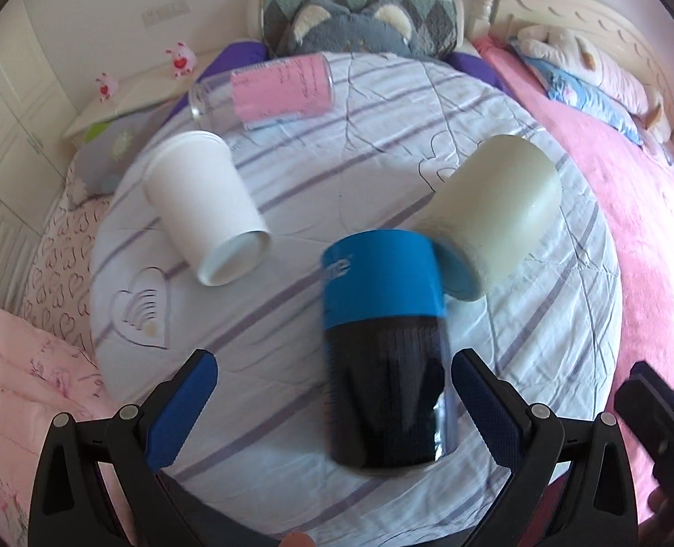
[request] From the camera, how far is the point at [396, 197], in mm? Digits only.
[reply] 217
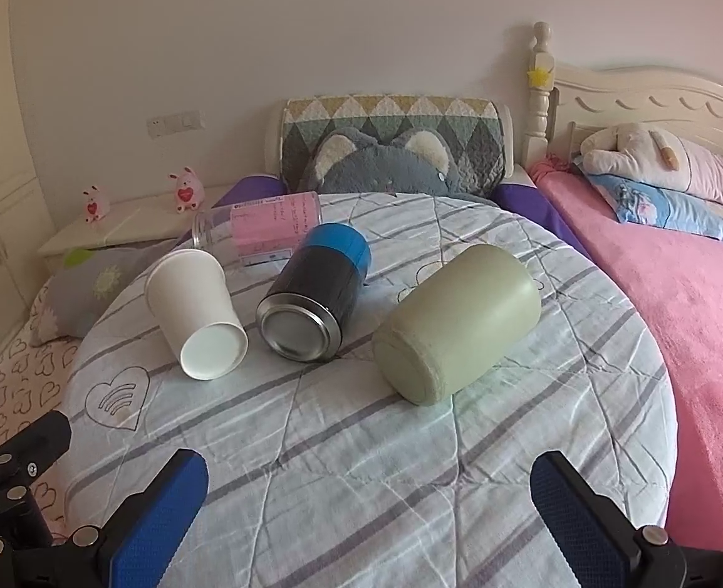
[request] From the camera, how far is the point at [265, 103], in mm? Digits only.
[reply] 1257
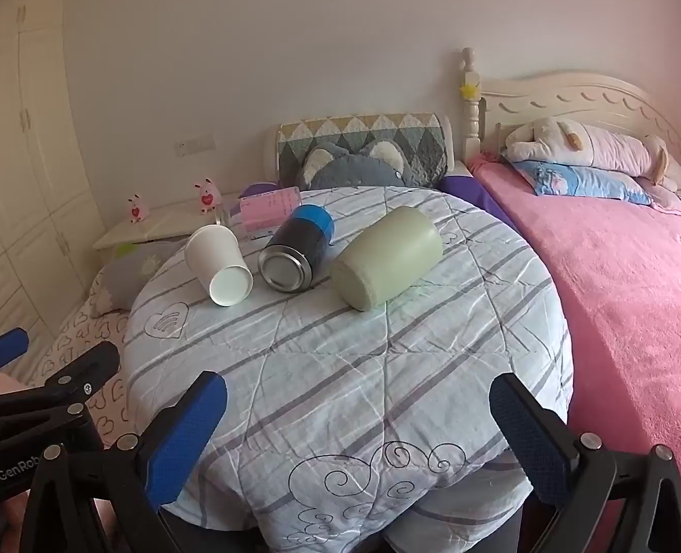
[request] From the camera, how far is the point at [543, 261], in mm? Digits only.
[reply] 647
